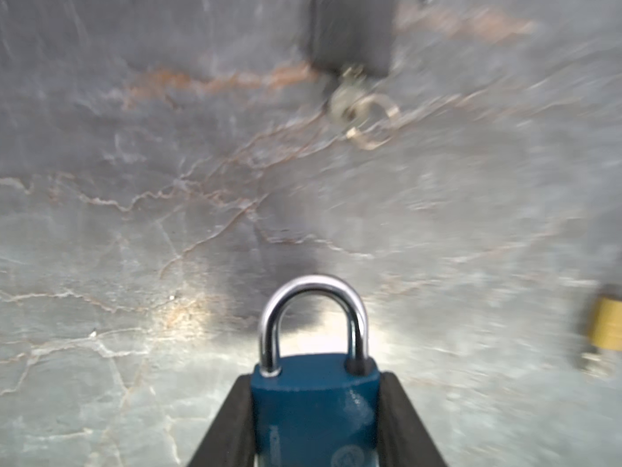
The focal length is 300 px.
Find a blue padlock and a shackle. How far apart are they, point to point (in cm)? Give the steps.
Blue padlock: pixel (314, 394), depth ≈ 8.0 cm
Shackle: pixel (323, 285), depth ≈ 8.3 cm
Gap across the image ≈ 2.7 cm
Depth gap = 8.3 − 8.0 = 0.3 cm
Straight-line distance = √(gap across the image² + depth gap²) = √(2.7² + 0.3²) = 2.7 cm
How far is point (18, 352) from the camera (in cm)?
11.9
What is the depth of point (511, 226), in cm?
14.6
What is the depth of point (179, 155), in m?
0.117
